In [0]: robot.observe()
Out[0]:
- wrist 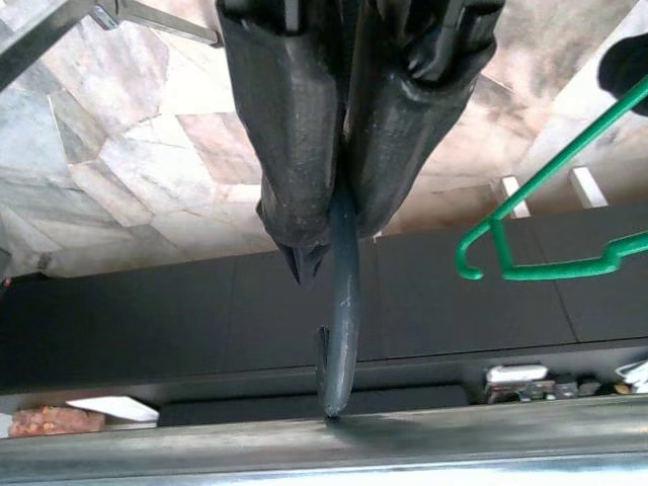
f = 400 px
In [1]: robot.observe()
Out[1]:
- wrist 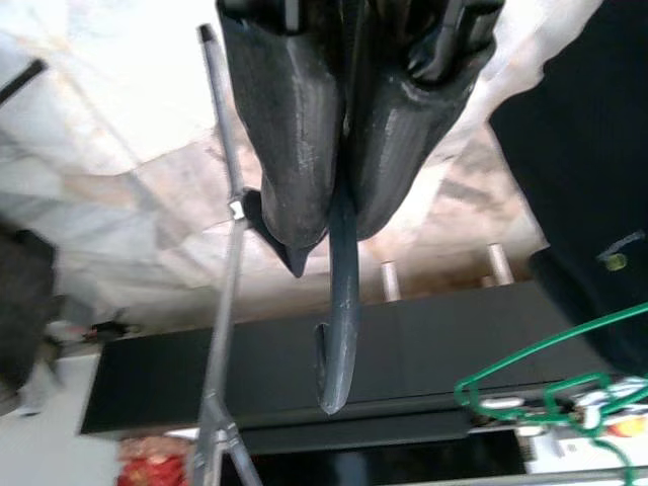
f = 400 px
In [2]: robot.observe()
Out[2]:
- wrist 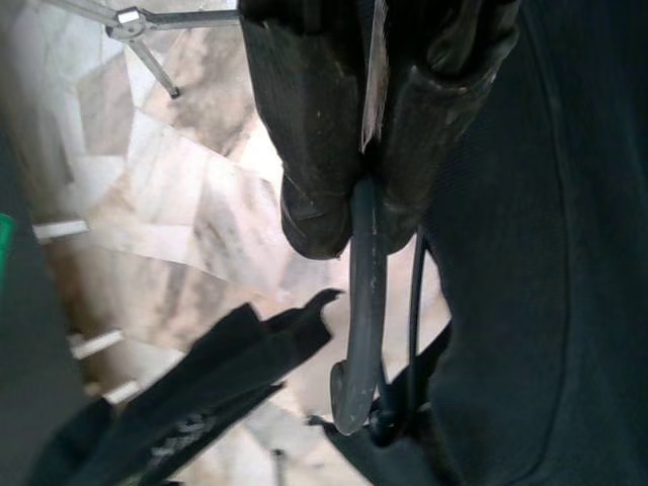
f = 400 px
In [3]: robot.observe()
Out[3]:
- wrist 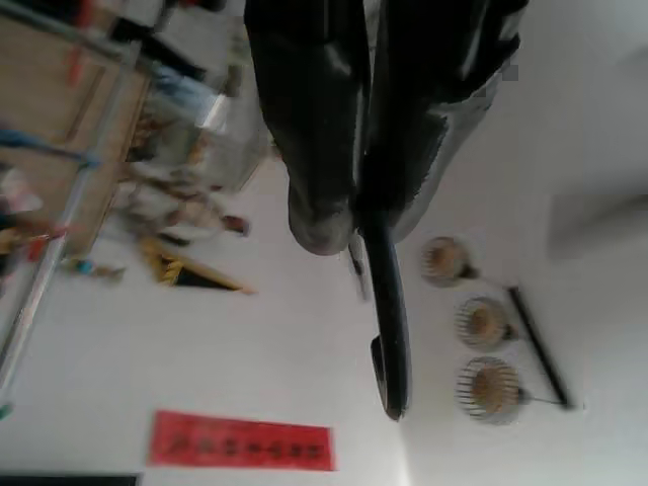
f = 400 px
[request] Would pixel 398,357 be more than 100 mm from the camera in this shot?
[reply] no
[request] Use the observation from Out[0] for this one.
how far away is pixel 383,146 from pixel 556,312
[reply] Best guess: 870 mm.
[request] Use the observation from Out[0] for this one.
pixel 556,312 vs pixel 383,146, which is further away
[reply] Pixel 556,312 is more distant.
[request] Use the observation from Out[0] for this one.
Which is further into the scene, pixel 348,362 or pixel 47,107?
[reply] Looks like pixel 47,107.
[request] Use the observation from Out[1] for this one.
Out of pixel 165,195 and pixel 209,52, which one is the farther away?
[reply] Pixel 165,195 is farther.
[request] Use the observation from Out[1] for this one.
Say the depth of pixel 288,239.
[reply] Estimated at 88 mm.
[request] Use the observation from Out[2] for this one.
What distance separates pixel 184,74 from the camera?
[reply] Around 1013 mm.
